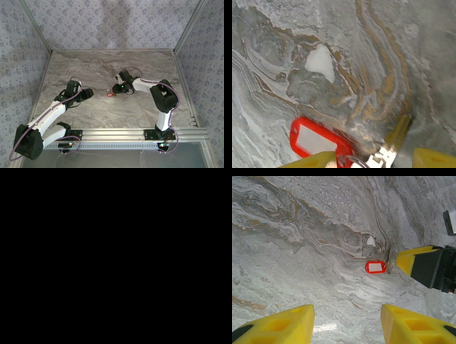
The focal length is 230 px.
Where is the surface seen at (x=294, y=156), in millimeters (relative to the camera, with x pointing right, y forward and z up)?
(-31, 149, -46)

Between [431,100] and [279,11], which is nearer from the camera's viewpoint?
[431,100]

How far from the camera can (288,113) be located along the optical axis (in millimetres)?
147

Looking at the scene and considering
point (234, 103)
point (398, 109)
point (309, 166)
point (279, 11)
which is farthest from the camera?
point (234, 103)

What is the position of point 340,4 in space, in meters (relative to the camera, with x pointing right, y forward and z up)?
(-0.002, 0.113, 0.040)

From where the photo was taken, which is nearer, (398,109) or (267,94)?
(398,109)

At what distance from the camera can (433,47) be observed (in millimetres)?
90

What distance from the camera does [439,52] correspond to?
8.9 cm

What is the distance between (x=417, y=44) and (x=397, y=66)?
0.01 m

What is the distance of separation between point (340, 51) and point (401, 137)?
0.05 metres

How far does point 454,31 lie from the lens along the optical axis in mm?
84

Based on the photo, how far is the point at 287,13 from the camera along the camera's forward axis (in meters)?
0.14

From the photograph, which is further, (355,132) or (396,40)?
(355,132)

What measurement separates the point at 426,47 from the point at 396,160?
5.5 centimetres

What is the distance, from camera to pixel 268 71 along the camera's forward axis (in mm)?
152

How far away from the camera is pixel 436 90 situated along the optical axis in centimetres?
9.2

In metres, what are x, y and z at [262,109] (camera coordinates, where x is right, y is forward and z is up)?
(-0.055, 0.161, -0.017)

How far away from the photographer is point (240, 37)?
0.16m

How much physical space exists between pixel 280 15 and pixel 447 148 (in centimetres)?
11.7

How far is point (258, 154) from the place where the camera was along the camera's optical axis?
171 mm

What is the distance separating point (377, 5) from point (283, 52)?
68 millimetres

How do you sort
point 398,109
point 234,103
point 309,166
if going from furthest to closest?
point 234,103 > point 398,109 > point 309,166
